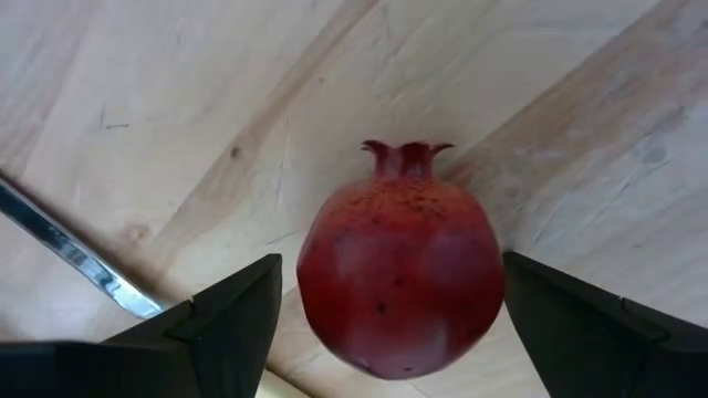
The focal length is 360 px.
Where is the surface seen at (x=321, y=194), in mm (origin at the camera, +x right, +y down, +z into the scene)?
(-11, -3, 111)

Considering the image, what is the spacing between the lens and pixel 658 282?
105mm

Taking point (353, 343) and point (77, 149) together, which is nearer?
point (353, 343)

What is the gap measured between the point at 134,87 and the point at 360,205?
7.9 centimetres

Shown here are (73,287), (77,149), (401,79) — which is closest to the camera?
(401,79)

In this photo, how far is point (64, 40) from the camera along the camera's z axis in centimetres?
10.2

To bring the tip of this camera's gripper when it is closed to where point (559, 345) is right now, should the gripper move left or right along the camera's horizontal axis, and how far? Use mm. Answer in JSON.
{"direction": "right", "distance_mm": 35}

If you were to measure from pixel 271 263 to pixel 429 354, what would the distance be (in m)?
0.05

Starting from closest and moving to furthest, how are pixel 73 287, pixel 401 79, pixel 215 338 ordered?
pixel 215 338 < pixel 401 79 < pixel 73 287

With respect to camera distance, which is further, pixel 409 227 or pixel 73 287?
pixel 73 287

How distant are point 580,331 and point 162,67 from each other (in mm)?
123

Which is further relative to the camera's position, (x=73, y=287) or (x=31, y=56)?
(x=73, y=287)

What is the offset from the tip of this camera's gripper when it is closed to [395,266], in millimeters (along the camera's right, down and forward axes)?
(-2, -6, -36)

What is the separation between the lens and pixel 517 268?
96 mm

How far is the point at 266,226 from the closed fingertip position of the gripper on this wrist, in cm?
4.4

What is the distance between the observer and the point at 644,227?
3.82 inches

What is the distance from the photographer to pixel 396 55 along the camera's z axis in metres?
0.09

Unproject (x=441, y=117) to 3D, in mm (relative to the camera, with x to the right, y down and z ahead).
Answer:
(22, -22, 92)

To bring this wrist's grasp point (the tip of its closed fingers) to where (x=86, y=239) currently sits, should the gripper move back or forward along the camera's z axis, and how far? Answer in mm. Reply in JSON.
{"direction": "forward", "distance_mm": 34}

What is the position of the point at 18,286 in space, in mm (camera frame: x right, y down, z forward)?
(-163, 40, 171)

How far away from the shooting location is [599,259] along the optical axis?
10.5 centimetres

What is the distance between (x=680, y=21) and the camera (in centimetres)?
7.3

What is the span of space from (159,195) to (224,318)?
7.4cm

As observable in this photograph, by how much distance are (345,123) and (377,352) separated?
5.8 cm

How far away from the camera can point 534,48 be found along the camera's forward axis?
0.08m

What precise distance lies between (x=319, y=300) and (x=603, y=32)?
0.280 ft

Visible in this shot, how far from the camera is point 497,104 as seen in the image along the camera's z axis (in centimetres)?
8.8
